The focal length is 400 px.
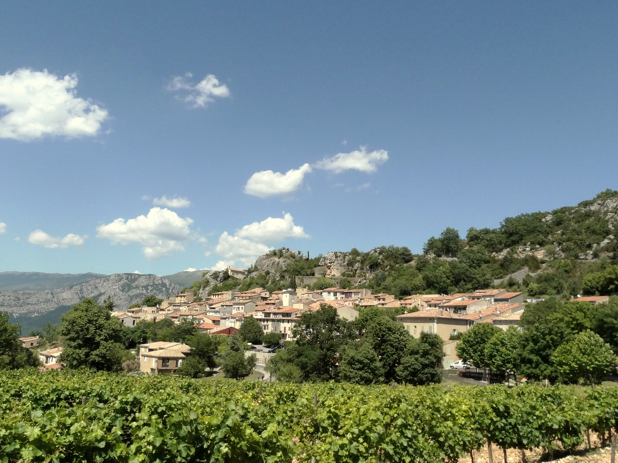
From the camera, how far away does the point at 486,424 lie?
36.3ft

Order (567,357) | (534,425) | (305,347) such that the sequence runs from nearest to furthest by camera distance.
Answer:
(534,425), (567,357), (305,347)

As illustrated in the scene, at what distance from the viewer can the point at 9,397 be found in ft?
33.4

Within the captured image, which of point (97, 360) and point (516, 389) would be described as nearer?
point (516, 389)

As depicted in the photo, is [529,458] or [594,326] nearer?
[529,458]

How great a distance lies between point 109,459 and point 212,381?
61.8 feet

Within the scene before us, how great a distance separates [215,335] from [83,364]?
32.2 m

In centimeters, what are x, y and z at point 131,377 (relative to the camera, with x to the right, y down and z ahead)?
(-854, 707, 1855)

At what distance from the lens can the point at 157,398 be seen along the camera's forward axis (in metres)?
8.12

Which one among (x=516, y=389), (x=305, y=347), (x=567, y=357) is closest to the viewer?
(x=516, y=389)

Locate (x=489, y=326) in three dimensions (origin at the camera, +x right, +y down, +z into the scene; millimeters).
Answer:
(18673, 9992, 42621)

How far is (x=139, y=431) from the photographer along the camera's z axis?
17.4ft

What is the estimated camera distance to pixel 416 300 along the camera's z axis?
7634cm

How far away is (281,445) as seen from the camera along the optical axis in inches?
233

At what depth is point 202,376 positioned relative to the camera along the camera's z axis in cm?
4655

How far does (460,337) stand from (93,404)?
4619cm

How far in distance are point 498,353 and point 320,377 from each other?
1660cm

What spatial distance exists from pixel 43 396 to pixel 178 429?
8.81 metres

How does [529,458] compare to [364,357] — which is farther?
[364,357]

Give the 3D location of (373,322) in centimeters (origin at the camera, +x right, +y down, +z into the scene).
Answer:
(572, 834, 3654)

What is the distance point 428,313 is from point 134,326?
5573 centimetres

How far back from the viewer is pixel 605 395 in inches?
568

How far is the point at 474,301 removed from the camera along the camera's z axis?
215 feet
